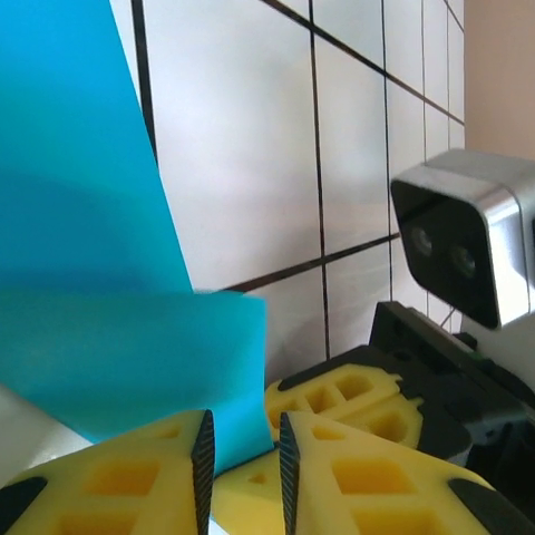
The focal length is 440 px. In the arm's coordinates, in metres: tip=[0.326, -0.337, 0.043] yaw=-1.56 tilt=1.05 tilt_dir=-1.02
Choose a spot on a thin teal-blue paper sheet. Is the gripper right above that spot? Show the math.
Thin teal-blue paper sheet: at (33, 253)
Where the gripper would land: (138, 404)
Offset right in the image ≈ -0.031 m
Offset up in the image ≈ 0.037 m
Image right, in the arm's axes = (cos(yaw), sin(yaw)) = (cos(-1.56), sin(-1.56)) = (0.011, -1.000)
Image up, in the arm's axes = (-sin(yaw), cos(yaw)) = (1.000, 0.011)
Move = offset right × image right + offset up × image up = -0.031 × (0.011, -1.000) + 0.037 × (1.000, 0.011) = (0.037, 0.031) m
Goal = tip + move = (0.326, -0.337) + (0.037, 0.031) = (0.363, -0.306) m
Length of the move = √(0.037² + 0.031²) = 0.048 m
Lined up (within 0.02 m)? 0.048 ≥ 0.02, so no
